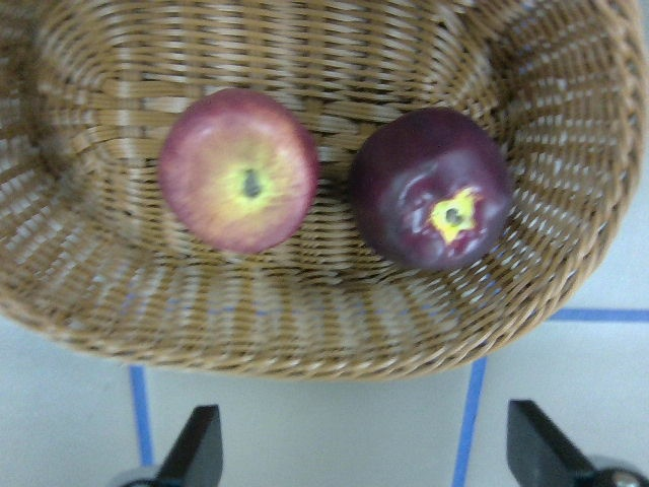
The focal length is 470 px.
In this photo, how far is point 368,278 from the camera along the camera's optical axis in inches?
11.67

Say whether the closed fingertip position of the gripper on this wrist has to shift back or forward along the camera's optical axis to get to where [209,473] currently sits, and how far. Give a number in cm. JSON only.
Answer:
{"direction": "back", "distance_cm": 2.9}

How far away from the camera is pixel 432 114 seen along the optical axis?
0.224 meters

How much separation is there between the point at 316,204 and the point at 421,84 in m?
0.089

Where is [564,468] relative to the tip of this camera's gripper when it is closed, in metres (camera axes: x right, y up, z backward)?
(0.044, 0.005, 0.050)

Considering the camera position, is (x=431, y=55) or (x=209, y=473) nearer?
(x=209, y=473)

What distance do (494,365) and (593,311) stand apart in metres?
0.077

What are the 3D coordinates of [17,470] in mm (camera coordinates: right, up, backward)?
(-228, -168, -345)

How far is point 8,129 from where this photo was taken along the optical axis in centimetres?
25.1

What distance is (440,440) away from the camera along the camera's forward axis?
0.353 m

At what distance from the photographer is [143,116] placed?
25.9 cm

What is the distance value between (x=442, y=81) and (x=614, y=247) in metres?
0.160

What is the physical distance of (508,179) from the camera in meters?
0.227

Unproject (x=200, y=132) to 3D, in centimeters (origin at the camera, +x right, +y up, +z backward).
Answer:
(-5.4, 4.7, -20.1)

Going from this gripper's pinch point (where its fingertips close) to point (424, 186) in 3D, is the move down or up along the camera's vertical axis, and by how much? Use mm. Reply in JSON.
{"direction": "up", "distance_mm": 83}

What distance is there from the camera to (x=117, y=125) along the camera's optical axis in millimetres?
260

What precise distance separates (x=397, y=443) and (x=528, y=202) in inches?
7.94

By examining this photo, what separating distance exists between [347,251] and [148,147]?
12.9 centimetres

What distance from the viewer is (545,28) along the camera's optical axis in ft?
0.757

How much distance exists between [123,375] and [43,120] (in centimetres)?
17.1

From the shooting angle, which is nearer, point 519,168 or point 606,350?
point 519,168

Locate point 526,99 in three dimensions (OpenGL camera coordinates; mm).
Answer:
(111, 80, -262)

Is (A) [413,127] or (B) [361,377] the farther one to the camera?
(B) [361,377]

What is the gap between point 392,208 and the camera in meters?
0.218

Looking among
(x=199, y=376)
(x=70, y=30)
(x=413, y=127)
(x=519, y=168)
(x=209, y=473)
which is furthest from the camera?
(x=199, y=376)

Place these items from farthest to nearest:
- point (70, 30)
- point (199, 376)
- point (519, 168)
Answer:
point (199, 376), point (519, 168), point (70, 30)

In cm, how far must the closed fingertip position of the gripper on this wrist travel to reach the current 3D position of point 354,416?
19.3
